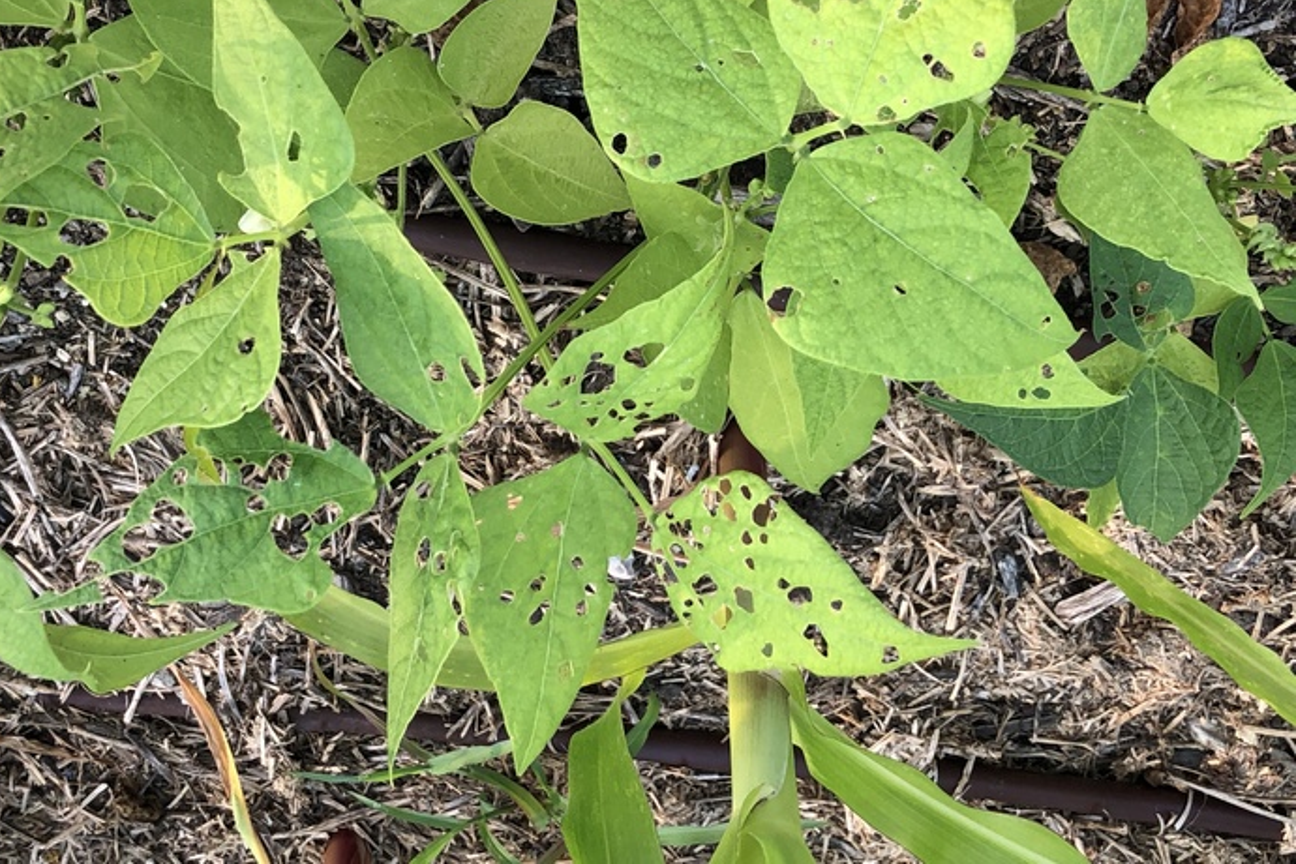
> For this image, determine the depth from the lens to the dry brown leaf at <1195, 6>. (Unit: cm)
About 66.3 cm.
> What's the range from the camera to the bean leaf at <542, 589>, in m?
Depth: 0.480 m.
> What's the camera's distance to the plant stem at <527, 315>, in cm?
It's about 54.4 cm away.
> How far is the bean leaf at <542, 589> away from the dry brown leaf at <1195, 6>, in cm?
I'd say 40.3 cm.
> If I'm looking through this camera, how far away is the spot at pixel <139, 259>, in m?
Maybe 0.458 m.
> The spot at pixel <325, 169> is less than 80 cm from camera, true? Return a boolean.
true
